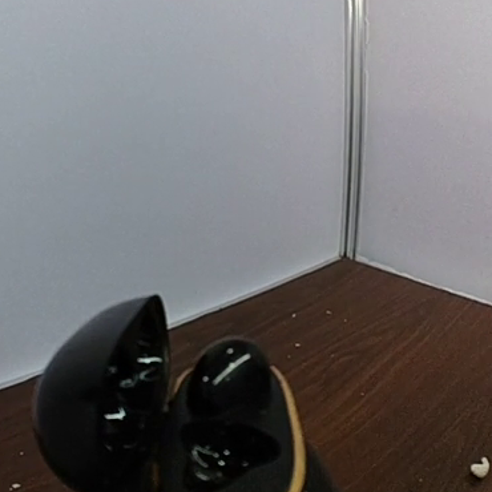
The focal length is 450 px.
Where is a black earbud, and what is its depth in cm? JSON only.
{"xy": [233, 376], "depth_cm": 7.7}
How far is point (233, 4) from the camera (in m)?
0.652
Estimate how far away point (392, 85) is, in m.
0.828
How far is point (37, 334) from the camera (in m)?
0.561
